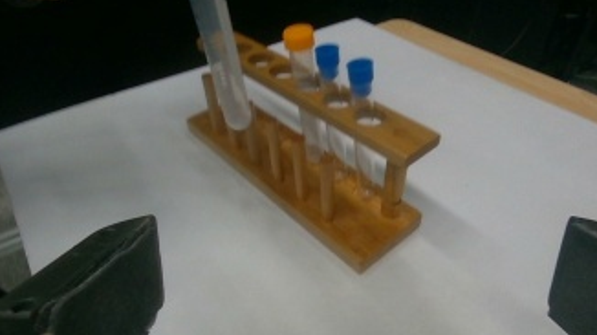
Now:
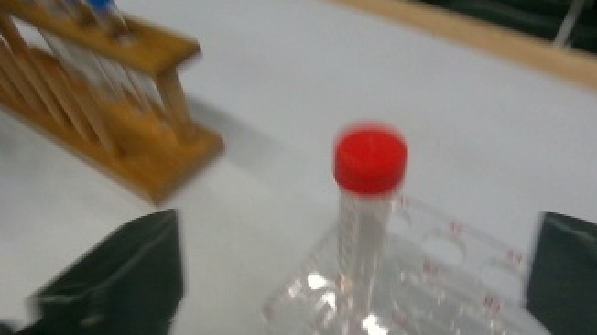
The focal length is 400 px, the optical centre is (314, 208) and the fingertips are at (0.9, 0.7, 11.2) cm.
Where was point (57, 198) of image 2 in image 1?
[266, 246]
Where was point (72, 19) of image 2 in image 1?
[319, 93]
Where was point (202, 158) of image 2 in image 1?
[402, 231]
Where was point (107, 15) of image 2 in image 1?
[361, 97]
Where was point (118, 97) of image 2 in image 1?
[323, 160]
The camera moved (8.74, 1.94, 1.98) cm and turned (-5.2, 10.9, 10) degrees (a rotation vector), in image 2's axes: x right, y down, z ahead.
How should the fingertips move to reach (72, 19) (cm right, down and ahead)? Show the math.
In image 1: (319, 93)
Lens distortion: small
Without the rotation = (319, 93) rotated by (5.2, -10.9, -10) degrees = (217, 57)
Shift in x = 217 - 72 = 145 px
Pixels from centre = 217 - 314 = -97 px
Depth = (focal length * move right - pixels from centre * move ahead) / shift = (400 * 8.74 - (-97) * 1.98) / 145 = (3496 - (-192.06)) / 145 = 3688.06 / 145 = 25.4 cm
Right of the camera ≈ -15.6 cm
Down from the camera ≈ -12.2 cm
Offset = (right, down, depth) - fingertips = (-15.6, -12.2, 25.4) - (0.9, 0.7, 11.2) = (-16.5, -12.9, 14.2) cm
If I closed now, would that point be between the fingertips? no
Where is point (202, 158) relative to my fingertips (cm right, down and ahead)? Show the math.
In image 1: (402, 231)
Lens distortion: small
Without the rotation = (402, 231) rotated by (5.2, -10.9, -10) degrees = (324, 186)
Shift in x = 324 - 202 = 122 px
Pixels from centre = 324 - 314 = 10 px
Depth = (focal length * move right - pixels from centre * move ahead) / shift = (400 * 8.74 - 10 * 1.98) / 122 = (3496 - 19.8) / 122 = 3476.2 / 122 = 28.5 cm
Right of the camera = (x - centre x) * depth / focal length = (202 - 314) * 28.5 / 400 = -8.0 cm
Down from the camera = (y - centre y) * depth / focal length = (158 - 208) * 28.5 / 400 = -3.6 cm
Offset = (right, down, depth) - fingertips = (-8.0, -3.6, 28.5) - (0.9, 0.7, 11.2) = (-8.9, -4.3, 17.3) cm
If I closed now, would that point be between the fingertips? no
